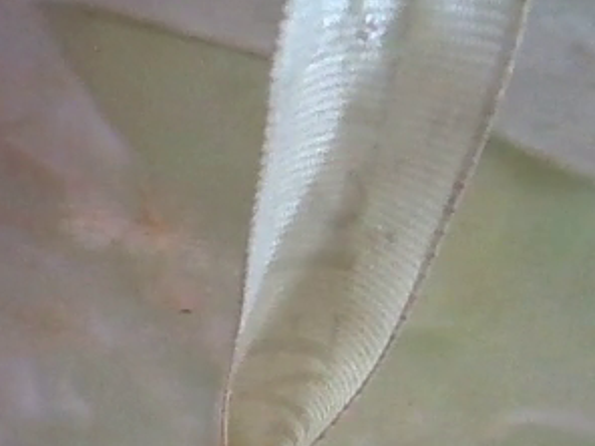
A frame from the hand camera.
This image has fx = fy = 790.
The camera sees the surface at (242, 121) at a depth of 0.08m.
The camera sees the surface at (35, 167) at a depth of 0.09m.
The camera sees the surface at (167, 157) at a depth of 0.09m.
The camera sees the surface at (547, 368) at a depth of 0.10m.
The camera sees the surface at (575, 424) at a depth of 0.10m.
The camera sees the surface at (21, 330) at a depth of 0.11m.
